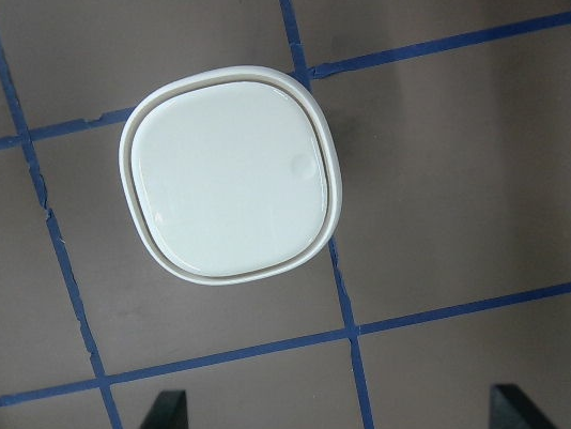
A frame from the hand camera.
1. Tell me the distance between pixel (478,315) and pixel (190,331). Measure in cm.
27.2 cm
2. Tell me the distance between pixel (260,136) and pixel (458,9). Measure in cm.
22.8 cm
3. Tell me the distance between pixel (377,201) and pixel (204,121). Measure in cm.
20.2 cm
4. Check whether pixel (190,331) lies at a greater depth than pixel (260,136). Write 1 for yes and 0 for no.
1
